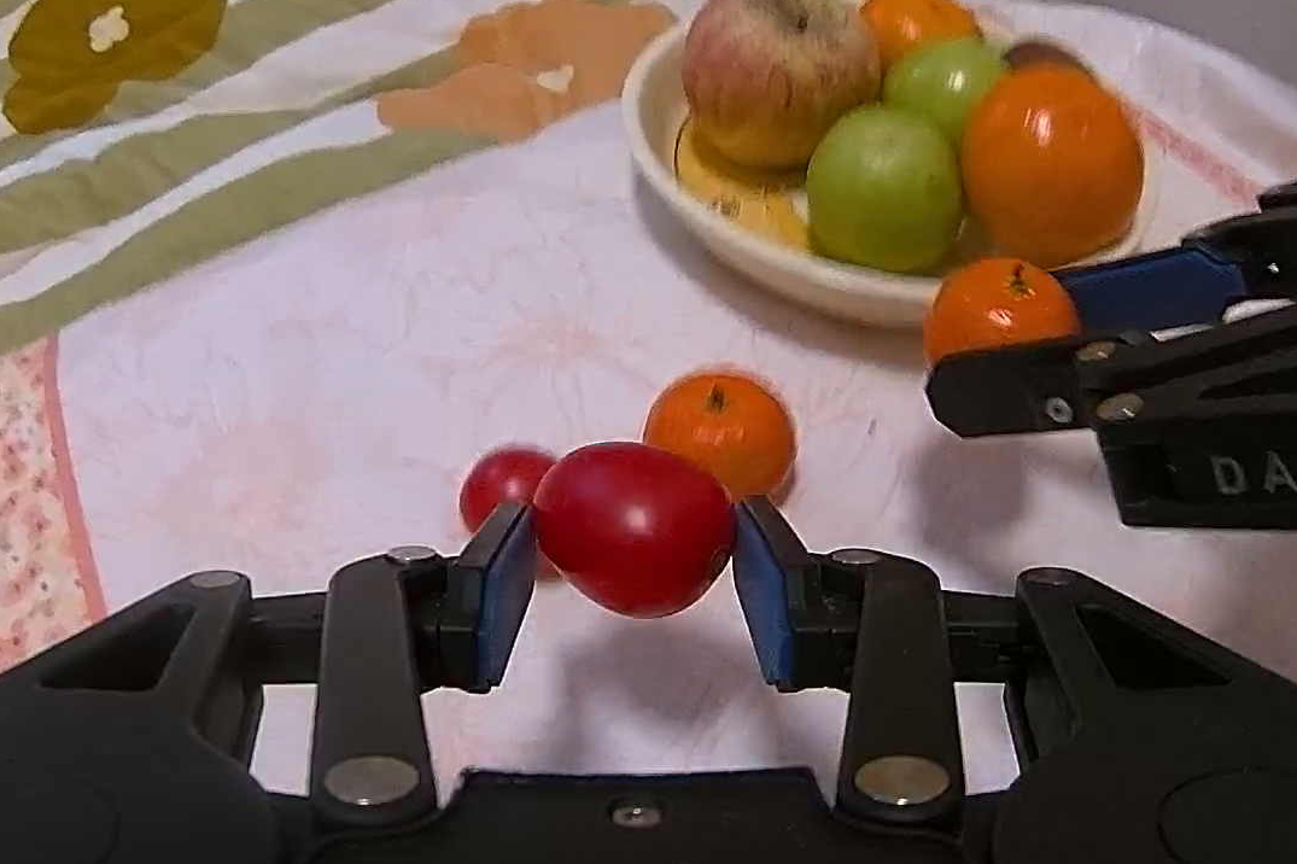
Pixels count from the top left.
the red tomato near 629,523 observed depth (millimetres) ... 140
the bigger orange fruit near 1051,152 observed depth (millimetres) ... 241
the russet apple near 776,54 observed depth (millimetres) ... 286
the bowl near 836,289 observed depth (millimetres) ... 251
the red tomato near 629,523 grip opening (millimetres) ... 33
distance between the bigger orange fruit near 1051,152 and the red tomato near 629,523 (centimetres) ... 17.8
